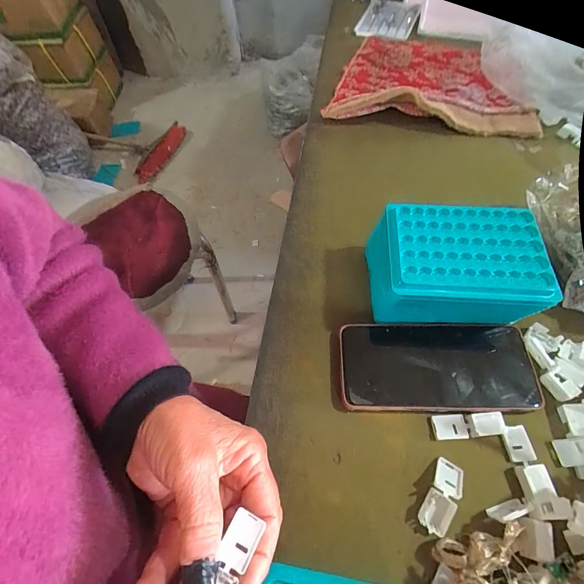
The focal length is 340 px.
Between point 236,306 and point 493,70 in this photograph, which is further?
point 236,306

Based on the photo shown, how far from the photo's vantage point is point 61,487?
0.185 meters

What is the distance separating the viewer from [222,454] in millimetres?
221

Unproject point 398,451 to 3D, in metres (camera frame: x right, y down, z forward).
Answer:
(0.087, 0.130, 0.277)

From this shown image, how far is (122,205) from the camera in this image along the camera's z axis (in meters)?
0.751

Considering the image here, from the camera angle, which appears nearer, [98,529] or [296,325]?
[98,529]

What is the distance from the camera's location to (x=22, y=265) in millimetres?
231

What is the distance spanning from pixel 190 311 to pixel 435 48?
90.0 centimetres

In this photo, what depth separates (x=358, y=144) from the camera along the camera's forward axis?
1.491ft

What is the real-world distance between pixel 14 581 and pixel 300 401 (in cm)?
19.8

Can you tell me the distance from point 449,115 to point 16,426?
53.8 cm

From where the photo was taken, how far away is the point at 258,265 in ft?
3.928

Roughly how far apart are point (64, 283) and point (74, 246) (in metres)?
0.042

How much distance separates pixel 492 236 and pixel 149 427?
0.302 metres

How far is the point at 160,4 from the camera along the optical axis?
4.791 feet

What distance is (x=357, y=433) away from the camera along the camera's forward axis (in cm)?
28.2

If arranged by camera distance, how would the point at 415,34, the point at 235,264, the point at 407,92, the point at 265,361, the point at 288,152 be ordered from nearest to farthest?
the point at 265,361
the point at 407,92
the point at 415,34
the point at 288,152
the point at 235,264

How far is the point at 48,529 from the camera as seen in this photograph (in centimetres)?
17.6

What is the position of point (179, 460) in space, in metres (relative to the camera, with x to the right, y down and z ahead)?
(-0.064, 0.096, 0.193)

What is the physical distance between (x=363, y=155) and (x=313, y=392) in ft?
1.024

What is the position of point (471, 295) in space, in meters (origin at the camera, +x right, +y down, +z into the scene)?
(0.142, 0.003, 0.269)

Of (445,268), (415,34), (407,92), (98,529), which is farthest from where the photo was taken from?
(415,34)

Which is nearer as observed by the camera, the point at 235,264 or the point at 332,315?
the point at 332,315
